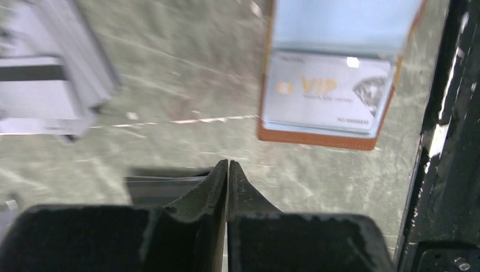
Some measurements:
Question: If this photo were mirrored side-to-side, on which side of centre would the silver VIP credit card at pixel x=329, y=90 be: left or right?
1) right 2) left
Answer: 2)

Question: Suppose the silver VIP credit card at pixel x=329, y=90 gets bumped leftward in the photo. Does that move it toward the centre?
1) no 2) yes
Answer: 2)

